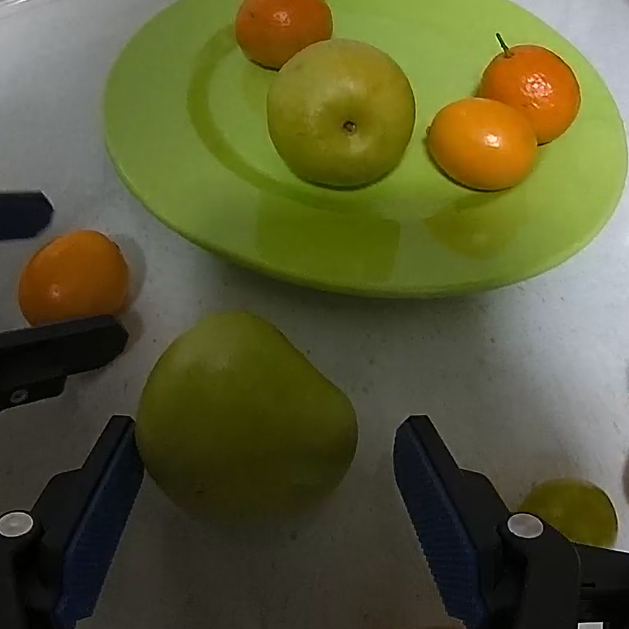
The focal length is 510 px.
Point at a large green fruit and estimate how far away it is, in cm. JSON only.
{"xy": [245, 432], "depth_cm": 9.3}
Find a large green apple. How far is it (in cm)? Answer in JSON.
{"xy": [342, 112], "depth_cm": 14.4}
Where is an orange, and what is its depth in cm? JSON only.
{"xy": [282, 19], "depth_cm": 19.1}
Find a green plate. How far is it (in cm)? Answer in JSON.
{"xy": [190, 149], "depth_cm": 17.8}
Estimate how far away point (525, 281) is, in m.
0.156
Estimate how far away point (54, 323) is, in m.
0.127
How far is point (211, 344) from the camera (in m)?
0.102
